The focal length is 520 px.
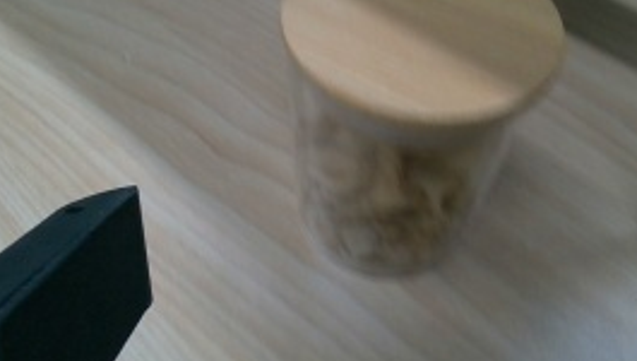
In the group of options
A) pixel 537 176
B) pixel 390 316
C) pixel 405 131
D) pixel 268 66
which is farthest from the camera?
pixel 268 66

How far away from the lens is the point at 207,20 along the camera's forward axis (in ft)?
0.98

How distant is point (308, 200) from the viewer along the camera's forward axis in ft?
0.66

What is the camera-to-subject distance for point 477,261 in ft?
0.72

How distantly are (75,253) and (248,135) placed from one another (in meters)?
0.18

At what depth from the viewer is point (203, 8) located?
30.4cm

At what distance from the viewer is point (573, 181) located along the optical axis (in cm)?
24.2

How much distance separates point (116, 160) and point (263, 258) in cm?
8.5

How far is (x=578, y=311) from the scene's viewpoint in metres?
0.21

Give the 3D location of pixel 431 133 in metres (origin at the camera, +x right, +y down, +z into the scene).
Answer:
(0.030, -0.012, 0.136)

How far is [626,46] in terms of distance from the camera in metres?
0.29

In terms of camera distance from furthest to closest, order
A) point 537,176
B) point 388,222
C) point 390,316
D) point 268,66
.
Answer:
1. point 268,66
2. point 537,176
3. point 390,316
4. point 388,222

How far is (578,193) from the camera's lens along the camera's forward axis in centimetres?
23.8

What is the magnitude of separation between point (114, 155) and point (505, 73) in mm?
181

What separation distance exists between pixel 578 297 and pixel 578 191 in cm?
5.3

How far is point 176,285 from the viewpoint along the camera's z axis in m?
0.21

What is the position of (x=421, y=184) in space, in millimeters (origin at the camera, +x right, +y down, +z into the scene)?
(31, 1, 157)

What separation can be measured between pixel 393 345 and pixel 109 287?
140 millimetres

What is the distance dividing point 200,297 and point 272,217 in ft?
0.15

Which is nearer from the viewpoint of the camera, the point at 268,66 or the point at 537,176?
the point at 537,176

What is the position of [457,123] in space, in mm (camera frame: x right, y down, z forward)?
(36, -15, 134)

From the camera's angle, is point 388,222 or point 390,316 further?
point 390,316

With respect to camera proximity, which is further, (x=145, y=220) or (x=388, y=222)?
(x=145, y=220)
